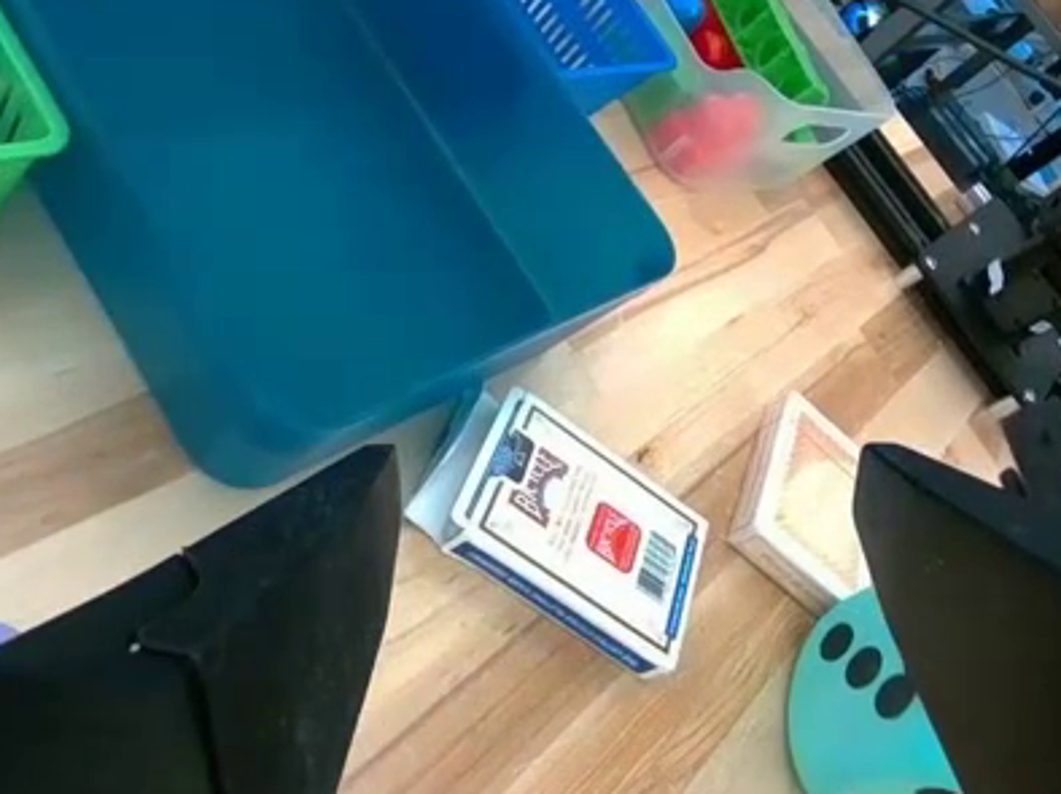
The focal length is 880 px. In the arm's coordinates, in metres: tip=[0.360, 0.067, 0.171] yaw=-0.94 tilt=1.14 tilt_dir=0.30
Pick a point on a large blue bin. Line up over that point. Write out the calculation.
Large blue bin: pixel (276, 195)
Where the gripper would land: (211, 771)
Offset right in the picture ~ -0.027 m, after correcting for the viewing angle (in raw pixels, the point is right of the landing spot)
Offset up in the picture ~ 0.195 m
Picture right, in the arm's axes = (cos(yaw), sin(yaw)) = (cos(-0.94), sin(-0.94)) = (0.590, -0.808)
Picture up, in the arm's axes = (-sin(yaw), cos(yaw)) = (0.808, 0.590)
Move = offset right * picture right + offset up * picture up = -0.027 * (0.590, -0.808) + 0.195 * (0.808, 0.590) = (0.142, 0.137) m
New position = tip + move = (0.360, 0.067) + (0.142, 0.137) = (0.502, 0.204) m
Distance to move = sqrt(0.142**2 + 0.137**2) = 0.197 m
Lined up before moving (within 0.02 m)? 0.197 >= 0.02, so no
